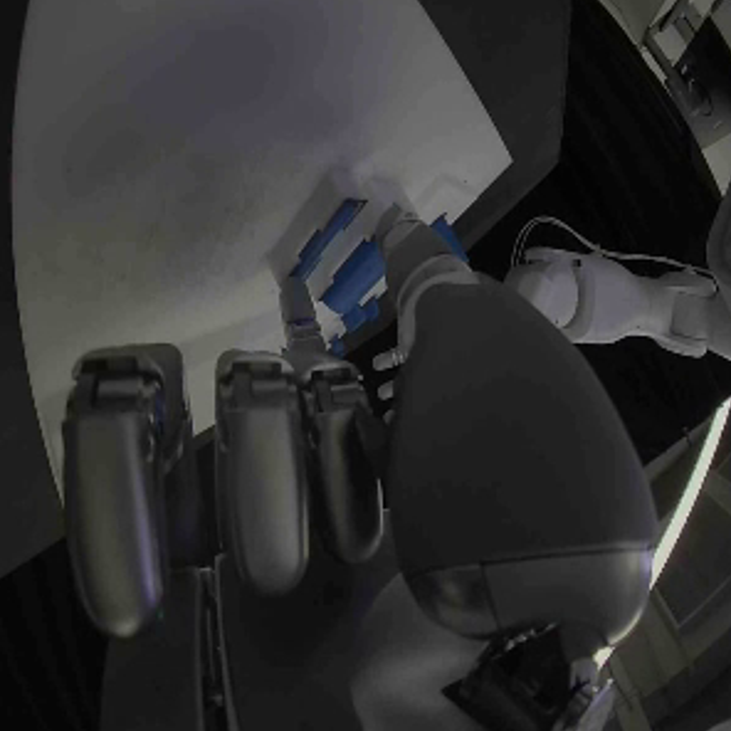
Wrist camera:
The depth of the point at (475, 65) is 13.2 cm.
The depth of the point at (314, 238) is 14.9 cm.
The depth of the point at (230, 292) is 16.2 cm.
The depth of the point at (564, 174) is 106.5 cm.
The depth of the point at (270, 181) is 11.5 cm.
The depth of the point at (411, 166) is 17.9 cm.
